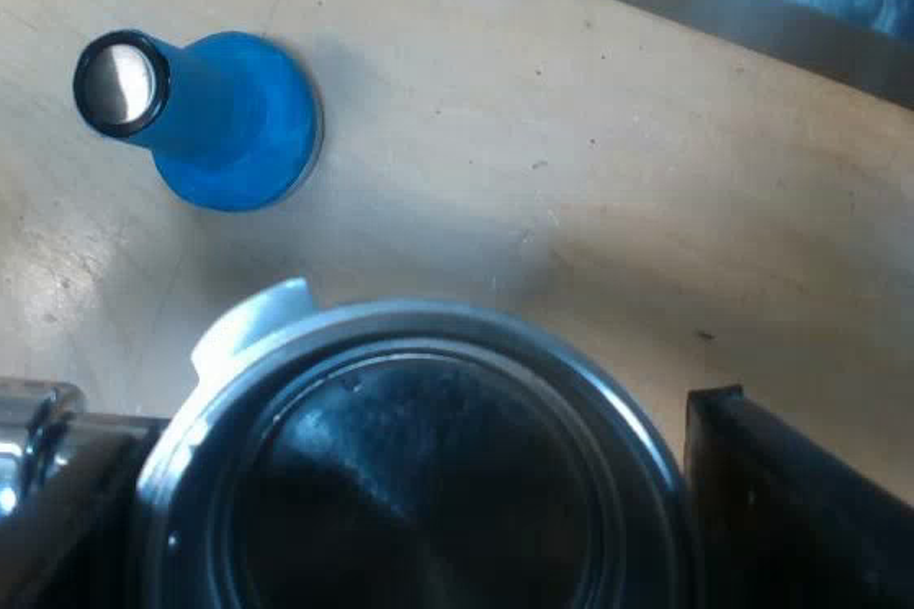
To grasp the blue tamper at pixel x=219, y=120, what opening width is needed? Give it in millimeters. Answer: approximately 47 millimeters
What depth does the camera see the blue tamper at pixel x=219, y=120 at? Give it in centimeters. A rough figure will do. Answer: approximately 25 centimeters
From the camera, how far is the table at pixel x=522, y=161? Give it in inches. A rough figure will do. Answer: approximately 11 inches
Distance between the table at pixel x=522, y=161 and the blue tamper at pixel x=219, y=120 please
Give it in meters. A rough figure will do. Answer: approximately 0.08 meters
